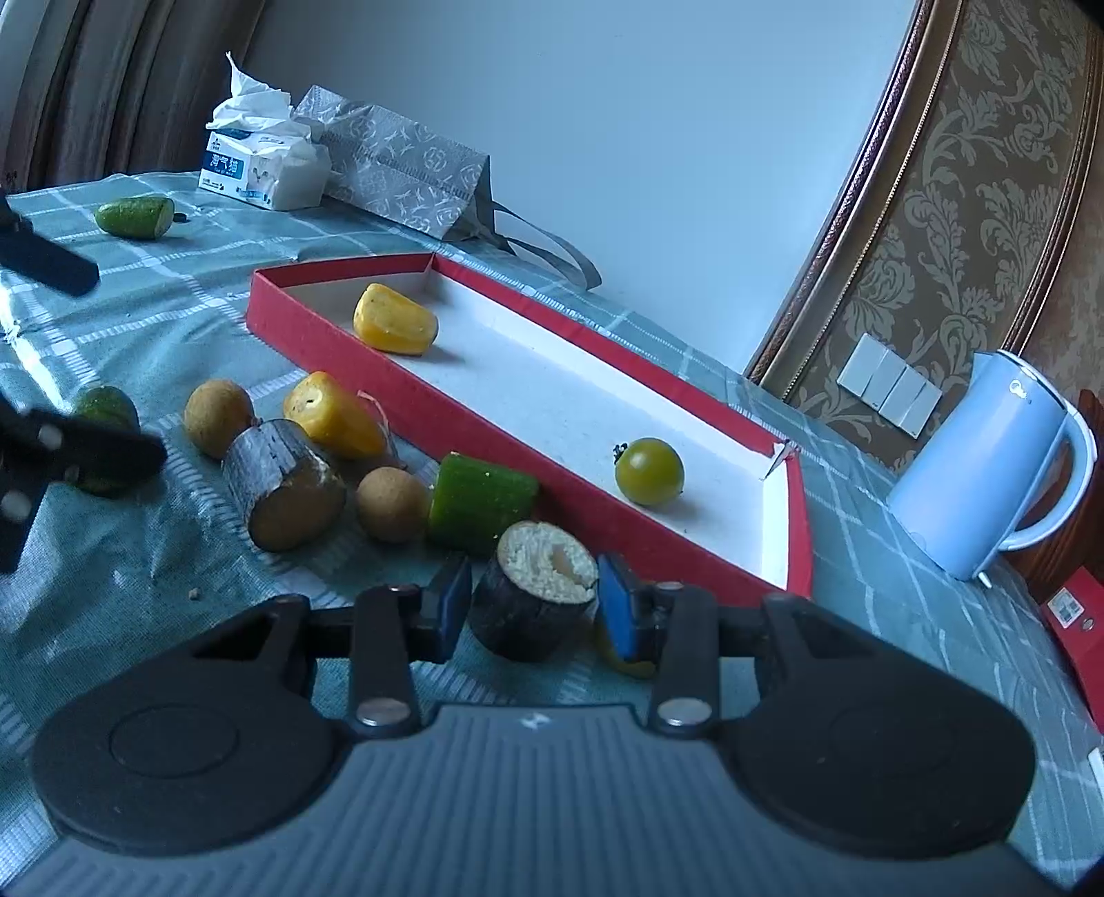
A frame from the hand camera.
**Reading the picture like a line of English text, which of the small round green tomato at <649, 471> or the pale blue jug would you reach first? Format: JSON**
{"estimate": "the small round green tomato"}

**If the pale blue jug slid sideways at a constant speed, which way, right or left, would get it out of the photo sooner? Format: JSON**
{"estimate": "right"}

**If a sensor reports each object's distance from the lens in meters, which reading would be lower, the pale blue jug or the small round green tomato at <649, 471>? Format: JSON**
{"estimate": "the small round green tomato"}

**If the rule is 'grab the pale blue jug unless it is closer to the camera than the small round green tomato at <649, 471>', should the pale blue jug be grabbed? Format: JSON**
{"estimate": "yes"}

